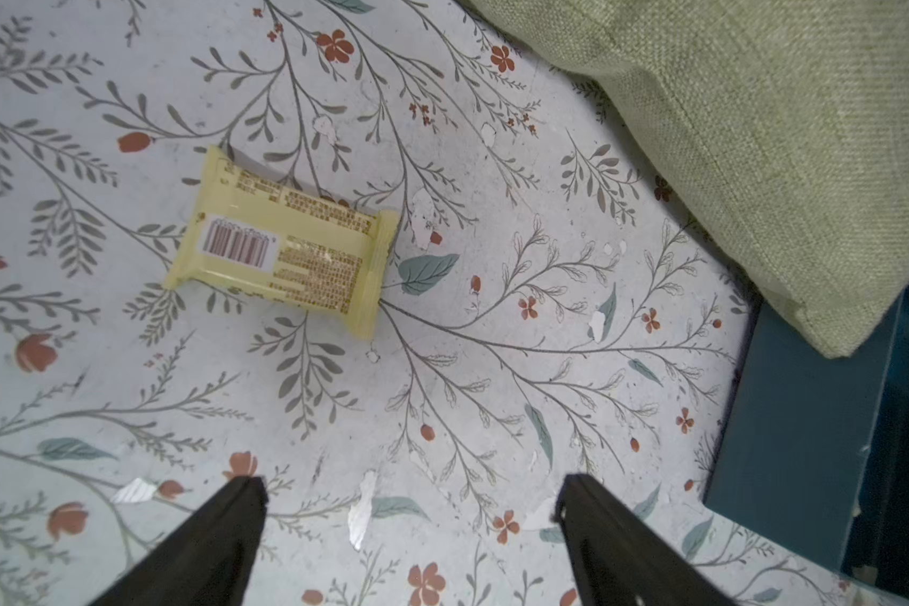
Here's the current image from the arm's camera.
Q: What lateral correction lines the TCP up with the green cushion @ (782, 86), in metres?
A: Maybe 0.120 m to the right.
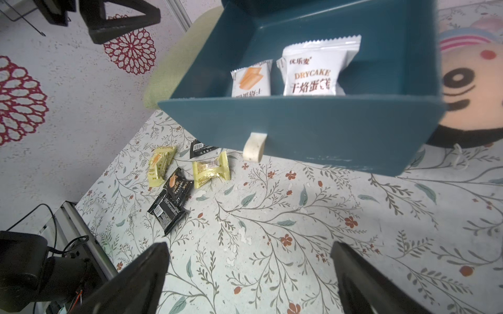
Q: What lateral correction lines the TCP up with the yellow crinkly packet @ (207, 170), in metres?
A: Maybe 0.085 m to the left.
